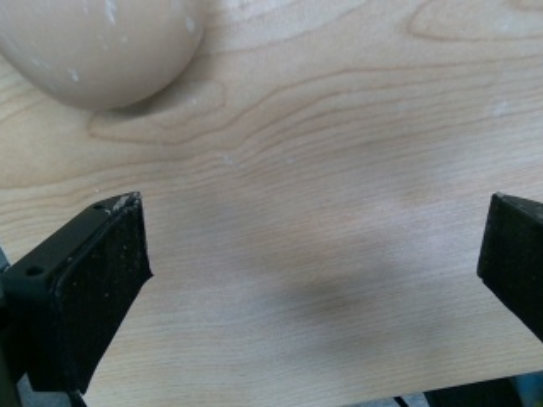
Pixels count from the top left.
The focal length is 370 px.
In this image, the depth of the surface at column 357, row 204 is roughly 11.6 cm.
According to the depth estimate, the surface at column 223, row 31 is 10.2 cm from the camera.
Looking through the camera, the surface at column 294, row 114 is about 10.8 cm away.
